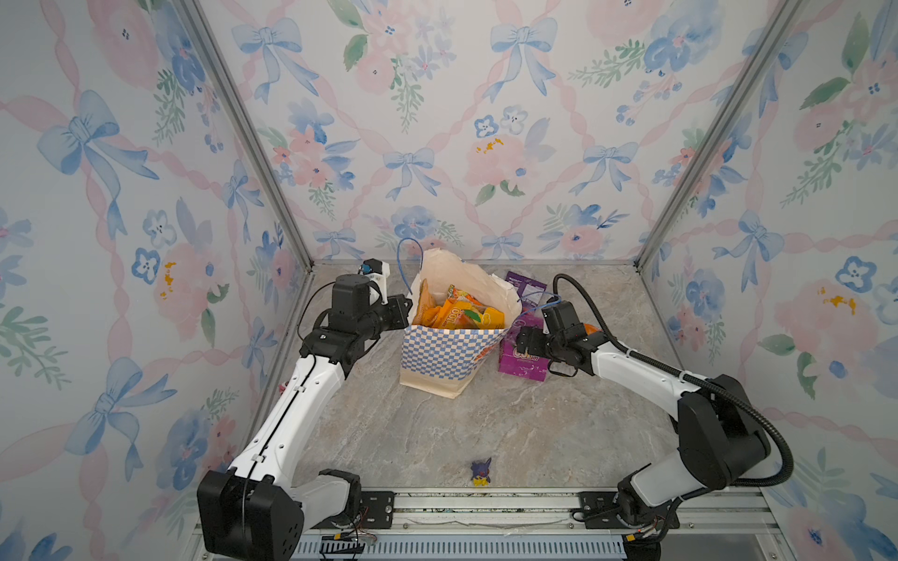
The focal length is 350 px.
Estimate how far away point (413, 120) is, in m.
0.903
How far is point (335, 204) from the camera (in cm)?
109.5
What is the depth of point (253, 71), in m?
0.806
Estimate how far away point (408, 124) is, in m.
0.910
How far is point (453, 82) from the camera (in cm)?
83.7
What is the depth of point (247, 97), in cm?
84.9
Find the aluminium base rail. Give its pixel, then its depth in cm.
(430, 523), 74.1 cm
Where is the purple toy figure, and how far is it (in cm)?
(480, 471), 75.8 cm
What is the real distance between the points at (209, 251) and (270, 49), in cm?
46.9
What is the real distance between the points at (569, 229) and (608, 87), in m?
0.431
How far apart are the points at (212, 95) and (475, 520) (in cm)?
110.9
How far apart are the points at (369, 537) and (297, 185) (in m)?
0.929
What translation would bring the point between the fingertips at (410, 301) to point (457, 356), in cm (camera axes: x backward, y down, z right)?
-0.2, 12.4, 10.6
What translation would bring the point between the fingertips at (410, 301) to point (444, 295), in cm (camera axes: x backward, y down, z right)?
-23.1, -1.7, 7.0
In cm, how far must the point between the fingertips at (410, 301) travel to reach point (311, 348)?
28.8
